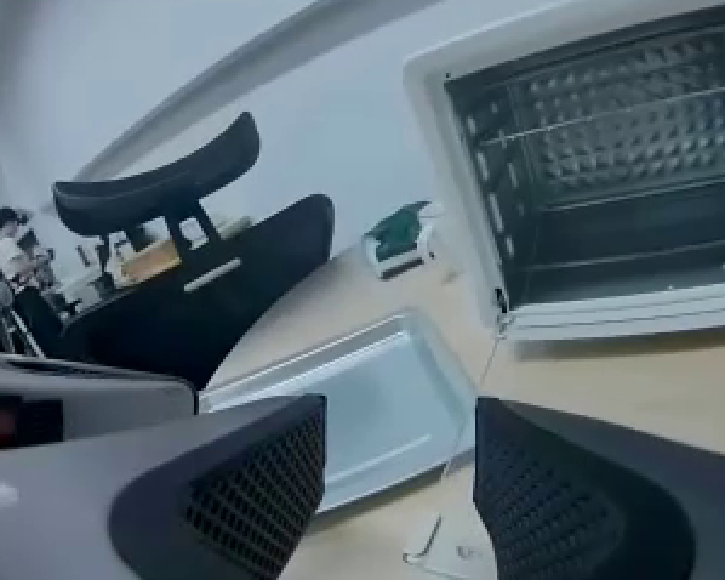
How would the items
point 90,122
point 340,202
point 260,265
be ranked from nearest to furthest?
point 260,265
point 340,202
point 90,122

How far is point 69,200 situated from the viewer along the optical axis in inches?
15.57

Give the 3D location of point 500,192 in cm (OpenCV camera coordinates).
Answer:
(12.6, -8.7, 31.1)

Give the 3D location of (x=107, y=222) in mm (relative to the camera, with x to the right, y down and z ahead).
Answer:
(-345, -79, 446)

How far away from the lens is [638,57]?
0.306 meters

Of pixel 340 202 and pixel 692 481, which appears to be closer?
pixel 692 481

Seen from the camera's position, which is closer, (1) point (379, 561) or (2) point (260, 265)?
(1) point (379, 561)

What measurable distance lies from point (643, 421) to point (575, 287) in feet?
0.451

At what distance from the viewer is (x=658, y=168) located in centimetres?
36.5

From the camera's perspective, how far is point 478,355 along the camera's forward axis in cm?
34.1

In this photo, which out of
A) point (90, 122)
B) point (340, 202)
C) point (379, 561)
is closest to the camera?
point (379, 561)

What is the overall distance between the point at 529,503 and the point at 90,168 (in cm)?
322.7

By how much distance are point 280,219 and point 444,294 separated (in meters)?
0.308

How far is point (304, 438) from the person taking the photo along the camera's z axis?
96mm

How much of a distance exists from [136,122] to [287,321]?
2004mm

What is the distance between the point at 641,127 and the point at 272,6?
1400mm

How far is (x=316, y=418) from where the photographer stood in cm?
10.2

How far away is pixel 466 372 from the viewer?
1.088 ft

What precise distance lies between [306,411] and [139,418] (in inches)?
3.55

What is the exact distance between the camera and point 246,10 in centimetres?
120.9

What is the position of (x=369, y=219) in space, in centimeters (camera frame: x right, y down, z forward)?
(3.0, -31.2, 161.3)

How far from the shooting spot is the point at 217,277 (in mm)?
557

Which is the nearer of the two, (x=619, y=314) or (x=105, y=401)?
(x=105, y=401)
